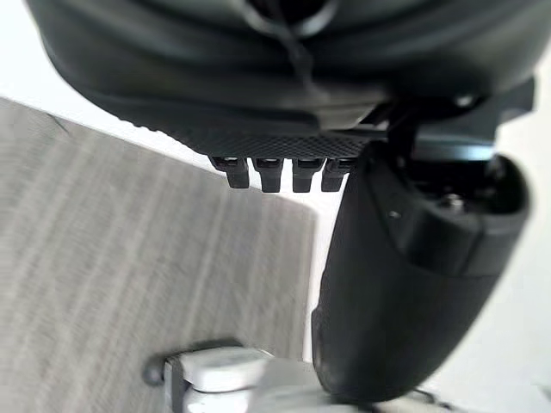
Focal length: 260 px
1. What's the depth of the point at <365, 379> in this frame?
It's 7.0 centimeters away.
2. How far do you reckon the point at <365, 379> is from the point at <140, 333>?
About 60.5 centimeters, straight-line.
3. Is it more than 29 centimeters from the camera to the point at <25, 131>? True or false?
True.
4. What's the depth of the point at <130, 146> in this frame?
It's roughly 65.1 centimeters from the lens.
